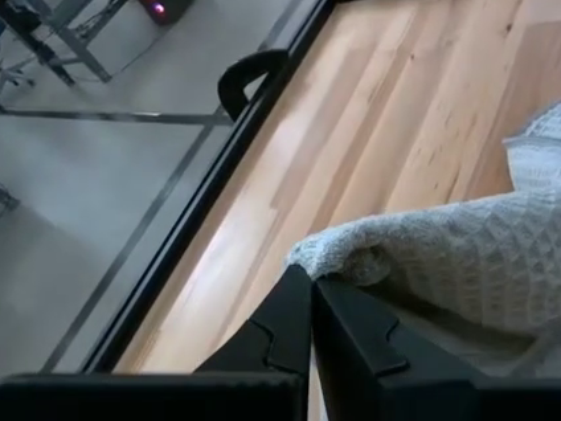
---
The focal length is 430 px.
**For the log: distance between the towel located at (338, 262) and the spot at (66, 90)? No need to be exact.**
roughly 4.3 metres

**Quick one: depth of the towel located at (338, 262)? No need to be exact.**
Approximately 0.1 metres.

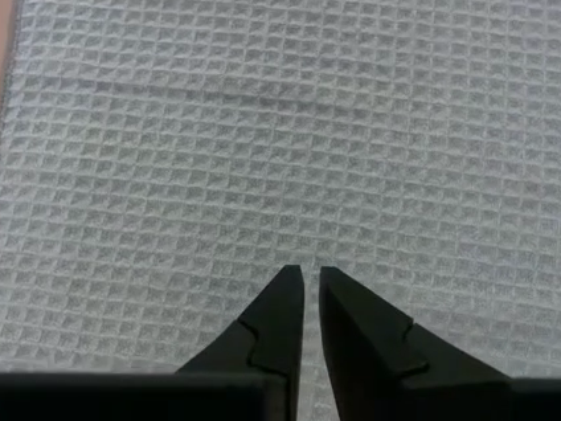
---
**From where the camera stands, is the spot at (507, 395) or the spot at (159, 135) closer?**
The spot at (507, 395) is in front.

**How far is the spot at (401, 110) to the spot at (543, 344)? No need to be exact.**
Straight line: 0.1 metres.

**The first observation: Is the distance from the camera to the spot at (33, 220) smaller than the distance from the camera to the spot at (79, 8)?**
yes

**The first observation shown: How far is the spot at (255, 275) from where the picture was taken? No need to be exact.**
It's about 0.4 metres away.

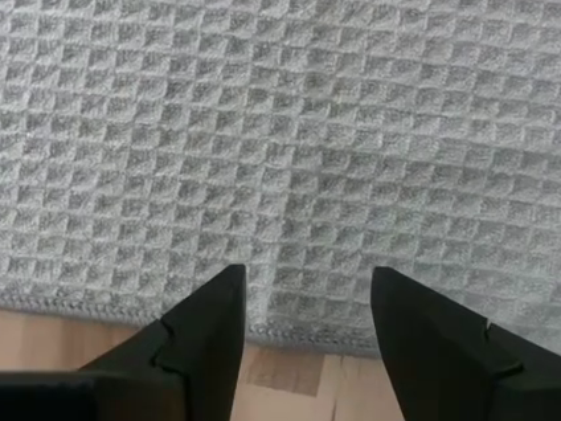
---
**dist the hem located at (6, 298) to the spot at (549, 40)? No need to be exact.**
Best guess: 0.2 metres.

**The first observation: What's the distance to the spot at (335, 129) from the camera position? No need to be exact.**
The camera is 0.5 metres from the spot at (335, 129).

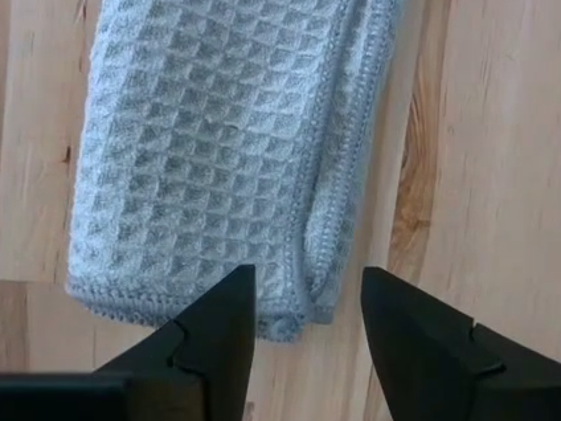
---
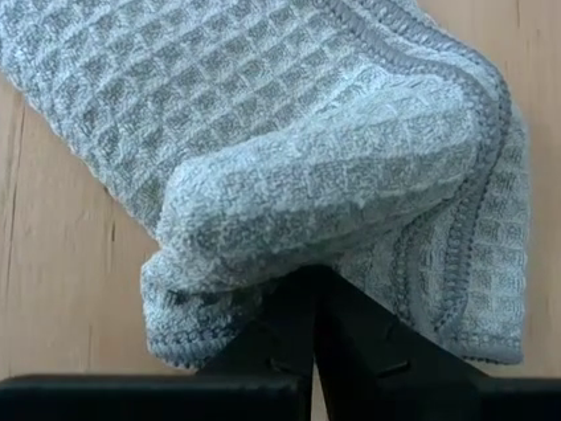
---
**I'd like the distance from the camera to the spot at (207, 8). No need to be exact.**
That's 0.1 metres.

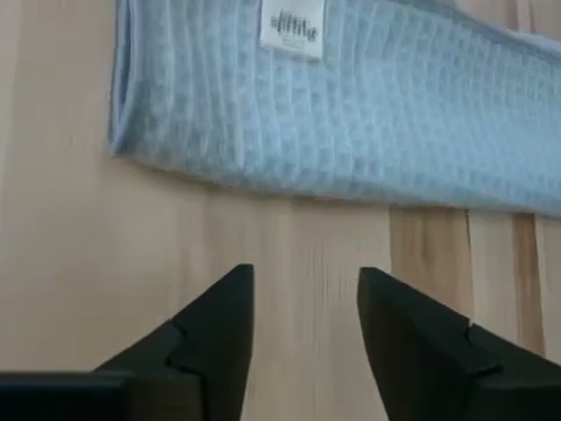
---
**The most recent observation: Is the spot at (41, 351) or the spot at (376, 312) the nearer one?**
The spot at (376, 312).

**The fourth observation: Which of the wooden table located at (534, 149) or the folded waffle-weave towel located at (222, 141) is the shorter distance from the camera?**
the folded waffle-weave towel

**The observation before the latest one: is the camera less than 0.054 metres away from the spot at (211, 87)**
no

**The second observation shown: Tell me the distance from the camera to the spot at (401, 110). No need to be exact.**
Roughly 0.2 metres from the viewpoint.

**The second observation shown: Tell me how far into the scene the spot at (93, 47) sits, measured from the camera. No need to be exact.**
It's roughly 0.2 metres from the lens.

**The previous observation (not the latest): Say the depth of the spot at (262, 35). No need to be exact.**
The depth is 0.1 metres.

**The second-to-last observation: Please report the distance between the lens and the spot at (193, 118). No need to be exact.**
0.1 metres from the camera.

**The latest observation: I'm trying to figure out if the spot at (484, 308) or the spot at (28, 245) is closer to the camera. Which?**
Going with the spot at (28, 245).

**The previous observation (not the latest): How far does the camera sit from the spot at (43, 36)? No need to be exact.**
0.1 metres from the camera.

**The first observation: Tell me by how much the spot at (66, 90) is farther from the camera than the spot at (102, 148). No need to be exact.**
Just about 0.8 metres.

